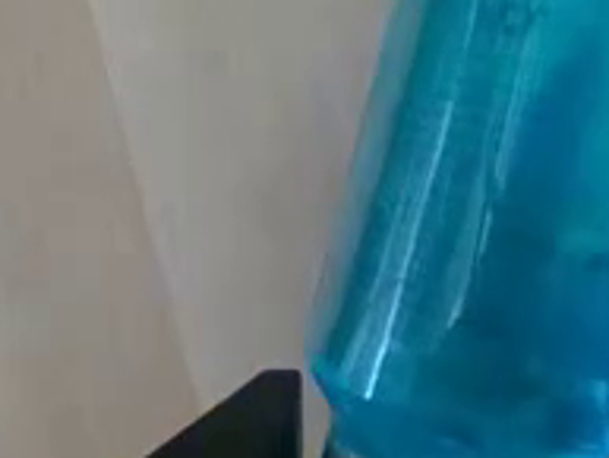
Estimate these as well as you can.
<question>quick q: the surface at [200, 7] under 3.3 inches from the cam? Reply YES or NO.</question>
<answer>NO.</answer>
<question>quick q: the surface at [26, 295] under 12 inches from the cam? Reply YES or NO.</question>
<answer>YES.</answer>
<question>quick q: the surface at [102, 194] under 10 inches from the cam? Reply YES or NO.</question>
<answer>YES.</answer>
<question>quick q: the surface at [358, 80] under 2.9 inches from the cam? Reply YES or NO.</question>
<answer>NO.</answer>
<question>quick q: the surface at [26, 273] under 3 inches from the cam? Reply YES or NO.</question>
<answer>NO.</answer>
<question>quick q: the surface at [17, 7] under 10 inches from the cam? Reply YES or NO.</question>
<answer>YES.</answer>
